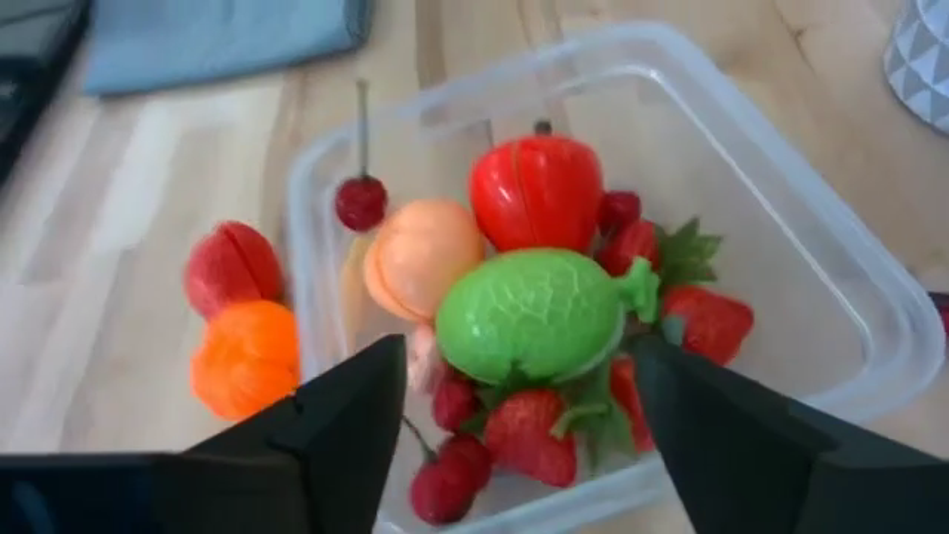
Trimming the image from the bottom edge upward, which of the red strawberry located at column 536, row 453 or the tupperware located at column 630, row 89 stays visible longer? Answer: the tupperware
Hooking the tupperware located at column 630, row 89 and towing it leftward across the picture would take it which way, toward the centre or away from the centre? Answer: toward the centre
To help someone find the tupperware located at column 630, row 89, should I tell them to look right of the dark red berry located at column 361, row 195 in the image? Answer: yes
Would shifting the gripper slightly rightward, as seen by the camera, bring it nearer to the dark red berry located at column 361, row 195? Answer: no
